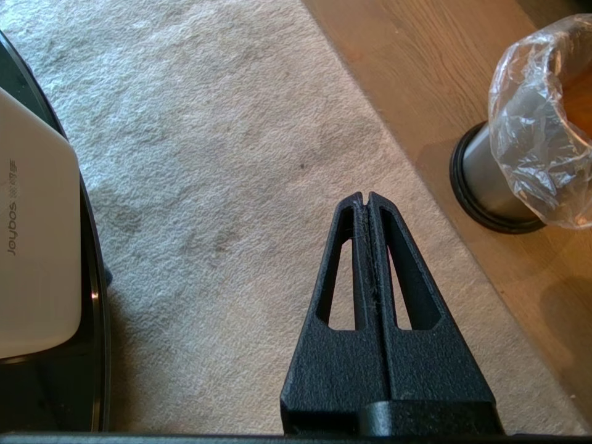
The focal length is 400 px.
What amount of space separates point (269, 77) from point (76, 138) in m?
0.383

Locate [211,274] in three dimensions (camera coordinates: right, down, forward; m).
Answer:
(-0.146, 0.092, 0.717)

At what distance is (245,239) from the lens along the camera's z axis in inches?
28.83

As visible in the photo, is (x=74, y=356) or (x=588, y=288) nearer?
(x=74, y=356)

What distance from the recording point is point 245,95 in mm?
815

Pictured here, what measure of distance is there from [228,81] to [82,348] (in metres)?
0.663

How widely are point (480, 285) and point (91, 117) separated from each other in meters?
0.793

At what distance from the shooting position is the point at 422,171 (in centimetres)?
76.5

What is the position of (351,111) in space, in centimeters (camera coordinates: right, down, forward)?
(11.2, -21.9, 80.0)

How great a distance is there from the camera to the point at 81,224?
283 millimetres

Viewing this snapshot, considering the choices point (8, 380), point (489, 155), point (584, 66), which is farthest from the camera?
point (489, 155)

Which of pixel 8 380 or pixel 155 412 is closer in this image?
pixel 8 380

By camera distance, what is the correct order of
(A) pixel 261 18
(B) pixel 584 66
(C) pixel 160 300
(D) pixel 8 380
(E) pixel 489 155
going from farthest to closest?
(A) pixel 261 18 > (C) pixel 160 300 > (E) pixel 489 155 > (B) pixel 584 66 > (D) pixel 8 380

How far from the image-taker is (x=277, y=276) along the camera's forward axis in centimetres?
71.2

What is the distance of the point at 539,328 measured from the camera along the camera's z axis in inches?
26.50

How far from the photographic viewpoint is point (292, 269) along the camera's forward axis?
0.715m

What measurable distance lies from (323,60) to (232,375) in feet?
2.067

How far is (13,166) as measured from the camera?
21.7cm

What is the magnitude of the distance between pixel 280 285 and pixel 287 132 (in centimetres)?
29.4

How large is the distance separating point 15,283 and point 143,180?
591 millimetres

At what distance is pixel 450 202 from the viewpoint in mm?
745

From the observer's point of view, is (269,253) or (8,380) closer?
(8,380)

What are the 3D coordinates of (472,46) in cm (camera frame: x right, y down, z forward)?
(38.0, -37.7, 84.1)
